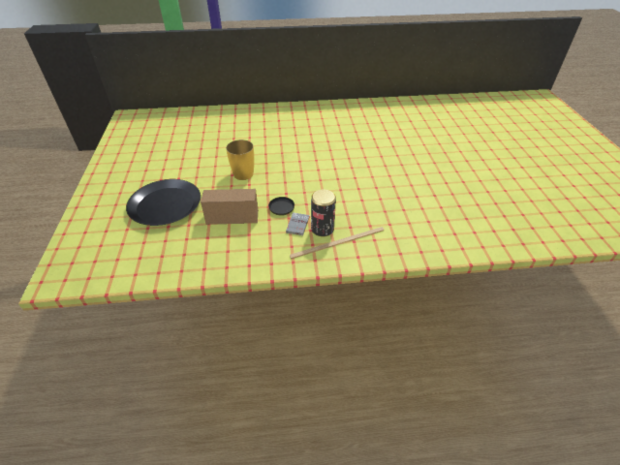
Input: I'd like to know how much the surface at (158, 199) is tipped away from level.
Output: 0°
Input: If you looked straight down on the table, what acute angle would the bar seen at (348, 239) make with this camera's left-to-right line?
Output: 23°
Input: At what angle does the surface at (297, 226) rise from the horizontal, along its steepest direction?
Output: 0°
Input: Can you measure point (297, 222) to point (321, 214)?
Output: 4.4 inches
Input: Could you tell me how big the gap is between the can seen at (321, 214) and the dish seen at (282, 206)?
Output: 3.1 inches
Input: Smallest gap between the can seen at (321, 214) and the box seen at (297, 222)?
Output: 0.6 inches
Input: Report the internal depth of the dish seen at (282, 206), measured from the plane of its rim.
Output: 0.5 inches
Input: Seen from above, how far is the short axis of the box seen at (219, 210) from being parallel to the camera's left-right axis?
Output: 88°
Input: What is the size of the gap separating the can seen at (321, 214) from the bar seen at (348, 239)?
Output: 1.0 inches
